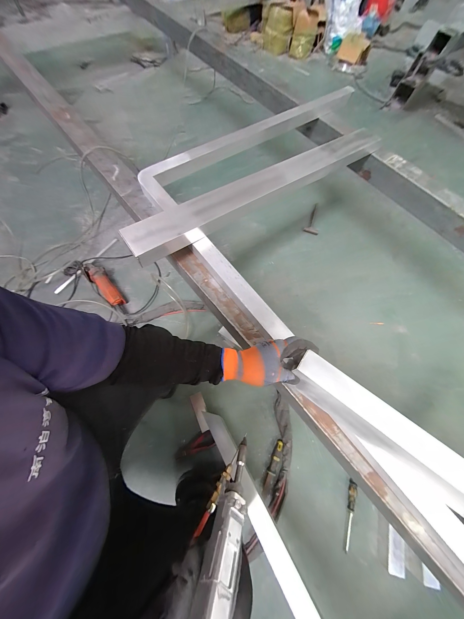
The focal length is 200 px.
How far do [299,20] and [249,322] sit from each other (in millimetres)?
2686

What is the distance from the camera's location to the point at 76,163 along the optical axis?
1.222 m

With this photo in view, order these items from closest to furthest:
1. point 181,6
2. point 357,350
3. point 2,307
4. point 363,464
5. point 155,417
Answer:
point 2,307
point 363,464
point 155,417
point 357,350
point 181,6

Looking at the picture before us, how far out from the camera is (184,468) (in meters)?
0.720

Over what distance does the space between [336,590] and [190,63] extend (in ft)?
9.282

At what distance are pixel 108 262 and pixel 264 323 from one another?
2.966 feet

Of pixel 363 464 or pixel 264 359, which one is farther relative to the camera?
pixel 363 464

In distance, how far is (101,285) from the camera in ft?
3.062

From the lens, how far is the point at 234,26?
1.699 m

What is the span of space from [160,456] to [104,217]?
1.218 metres

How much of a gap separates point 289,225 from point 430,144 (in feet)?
4.403

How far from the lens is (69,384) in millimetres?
264

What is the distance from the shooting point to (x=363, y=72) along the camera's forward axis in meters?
1.705

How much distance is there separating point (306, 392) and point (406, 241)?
1.244m

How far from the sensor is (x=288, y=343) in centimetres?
37.0

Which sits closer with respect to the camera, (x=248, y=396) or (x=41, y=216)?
(x=248, y=396)

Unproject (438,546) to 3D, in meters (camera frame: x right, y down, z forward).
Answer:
(0.412, 0.472, 0.391)

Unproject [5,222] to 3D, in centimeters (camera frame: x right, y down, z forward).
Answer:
(-119.6, -45.6, 103.4)

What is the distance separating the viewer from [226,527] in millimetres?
275

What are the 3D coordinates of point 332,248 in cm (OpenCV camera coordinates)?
(57.3, -34.9, 111.5)

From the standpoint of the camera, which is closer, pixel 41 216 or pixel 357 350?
pixel 357 350

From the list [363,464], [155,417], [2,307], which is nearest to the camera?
[2,307]

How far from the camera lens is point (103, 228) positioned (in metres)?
1.109
